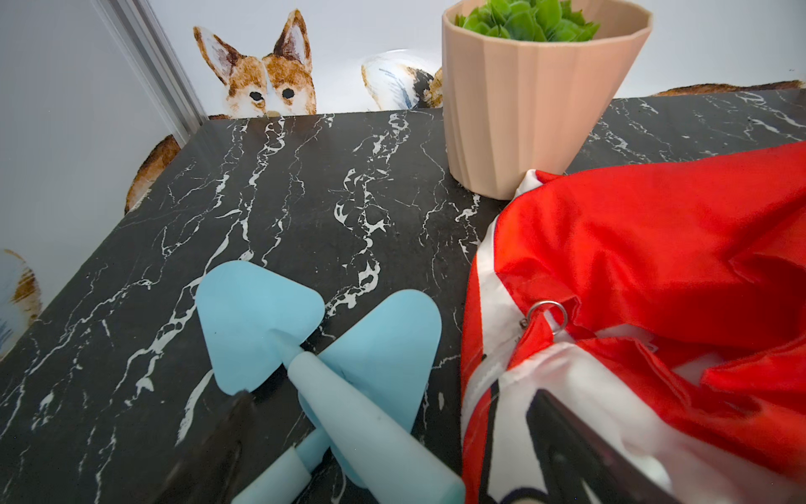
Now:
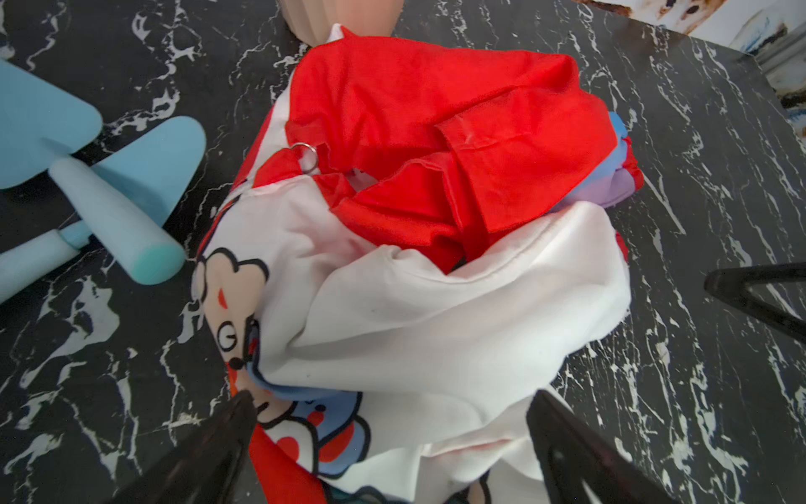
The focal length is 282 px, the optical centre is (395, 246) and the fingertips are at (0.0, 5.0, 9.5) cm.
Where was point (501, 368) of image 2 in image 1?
out of view
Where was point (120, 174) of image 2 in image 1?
[345, 363]
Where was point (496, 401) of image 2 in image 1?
out of view
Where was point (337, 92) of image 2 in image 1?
[559, 235]
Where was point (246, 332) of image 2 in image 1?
out of view
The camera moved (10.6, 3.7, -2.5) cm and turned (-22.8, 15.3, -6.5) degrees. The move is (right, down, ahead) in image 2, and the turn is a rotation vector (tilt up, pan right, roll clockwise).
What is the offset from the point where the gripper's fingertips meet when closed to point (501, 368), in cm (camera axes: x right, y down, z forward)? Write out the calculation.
Same point in image 1: out of view, so can't triangulate
Estimated depth ≈ 14.8 cm
Right of the camera ≈ 5.6 cm
Down from the camera ≈ 6.0 cm
From the fingertips = (right, down, depth) - fingertips = (5.6, 6.0, 14.8) - (0.0, 5.0, 9.5) = (5.6, 1.0, 5.3) cm
Would the fingertips close on that exact spot? no
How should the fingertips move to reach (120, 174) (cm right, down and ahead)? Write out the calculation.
Same point in image 1: (345, 363)
Lens distortion: small
Without the rotation = (345, 363) rotated by (22.8, -15.3, 6.5) degrees = (261, 238)
Disparity in x = 261 - 120 = 141 px
Pixels from centre = 261 - 395 = -134 px
Depth = (focal length · move right - pixels from centre · move ahead) / disparity = (282 · 10.6 - (-134) · (-2.5)) / 141 = (2989.2 - 335) / 141 = 2654.2 / 141 = 18.8 cm
Right of the camera ≈ -18.4 cm
Down from the camera ≈ -4.5 cm
From the fingertips = (right, down, depth) - fingertips = (-18.4, -4.5, 18.8) - (0.0, 5.0, 9.5) = (-18.4, -9.5, 9.3) cm
Would the fingertips close on that exact spot? no
